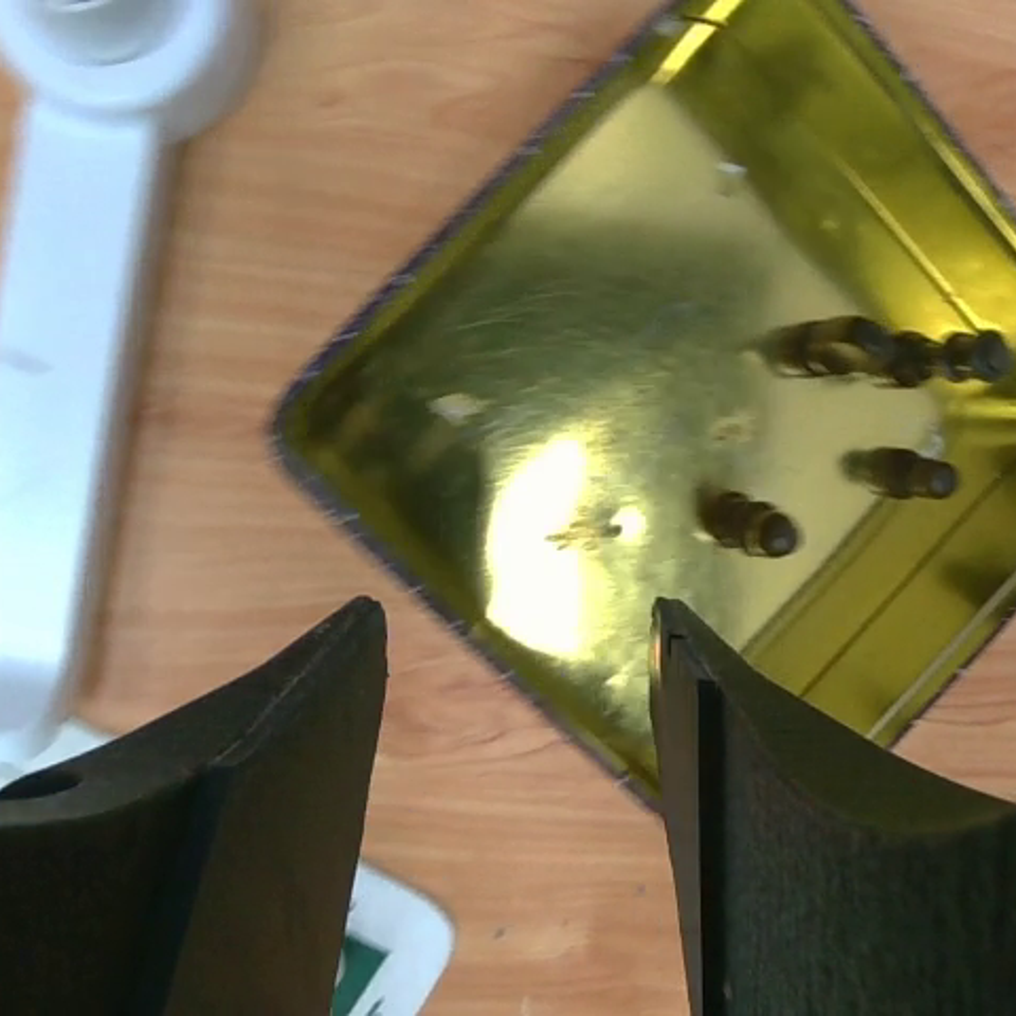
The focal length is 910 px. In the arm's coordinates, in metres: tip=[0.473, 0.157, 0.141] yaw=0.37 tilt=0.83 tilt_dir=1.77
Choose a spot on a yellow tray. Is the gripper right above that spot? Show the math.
Yellow tray: pixel (595, 297)
Going straight down, the gripper lands at: (463, 550)
Offset right in the image ≈ 0.037 m
Offset up in the image ≈ 0.071 m
Image right, in the arm's axes = (cos(yaw), sin(yaw)) = (cos(0.37), sin(0.37)) = (0.932, 0.362)
Image up, in the arm's axes = (-sin(yaw), cos(yaw)) = (-0.362, 0.932)
Move = offset right × image right + offset up × image up = 0.037 × (0.932, 0.362) + 0.071 × (-0.362, 0.932) = (0.009, 0.080) m
Goal = tip + move = (0.473, 0.157) + (0.009, 0.080) = (0.482, 0.237) m
Distance to move = √(0.009² + 0.080²) = 0.081 m
Lined up (within 0.02 m)? 0.081 ≥ 0.02, so no
